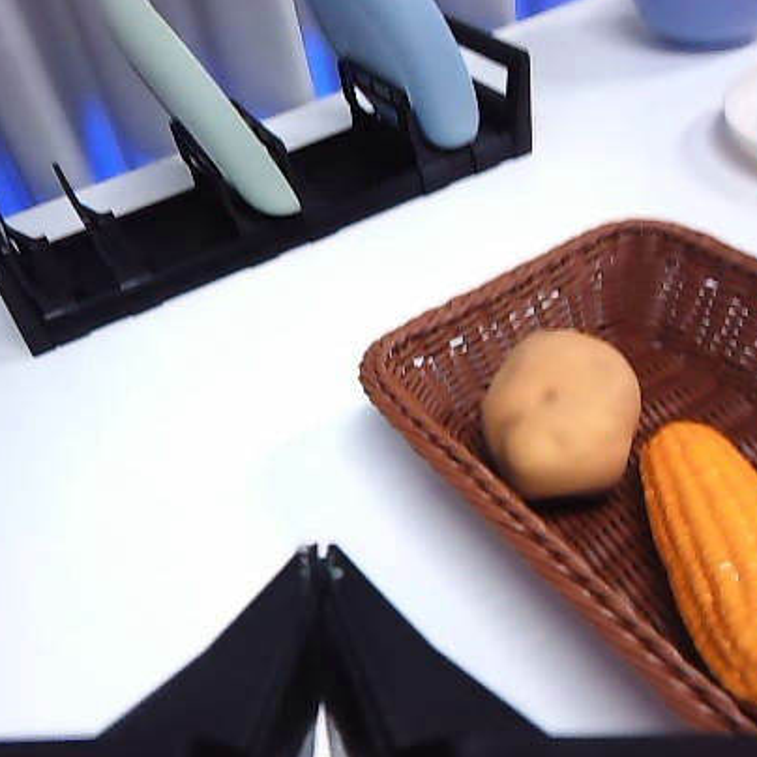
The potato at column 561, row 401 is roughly 65 mm across.
